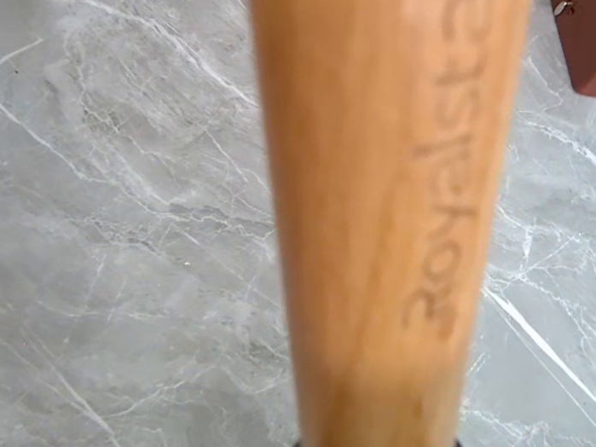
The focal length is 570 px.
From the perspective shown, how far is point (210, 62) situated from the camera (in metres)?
0.358

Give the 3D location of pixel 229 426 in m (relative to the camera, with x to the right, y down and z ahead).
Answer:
(-0.033, 0.098, 0.326)

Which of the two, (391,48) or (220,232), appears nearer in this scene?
(391,48)

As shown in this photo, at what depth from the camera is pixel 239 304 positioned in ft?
1.101

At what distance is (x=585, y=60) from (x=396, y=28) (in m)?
0.384

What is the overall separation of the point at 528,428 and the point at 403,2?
1.145ft

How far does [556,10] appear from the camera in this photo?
0.382 meters

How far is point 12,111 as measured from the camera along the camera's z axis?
344mm

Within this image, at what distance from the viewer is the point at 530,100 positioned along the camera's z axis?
37.3 cm

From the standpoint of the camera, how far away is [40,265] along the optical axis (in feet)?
1.092

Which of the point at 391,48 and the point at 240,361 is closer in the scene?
the point at 391,48

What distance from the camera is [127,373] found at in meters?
0.327

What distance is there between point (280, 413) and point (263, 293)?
6.0cm

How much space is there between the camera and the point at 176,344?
0.331 metres

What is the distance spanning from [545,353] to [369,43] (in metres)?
0.349

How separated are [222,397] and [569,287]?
21.9 centimetres

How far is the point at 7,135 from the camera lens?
0.342 metres

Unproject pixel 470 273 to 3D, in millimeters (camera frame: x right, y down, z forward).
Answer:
(17, 4, 55)

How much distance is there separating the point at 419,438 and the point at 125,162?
0.999ft

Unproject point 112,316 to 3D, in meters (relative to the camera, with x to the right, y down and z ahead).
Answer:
(-0.095, 0.043, 0.331)
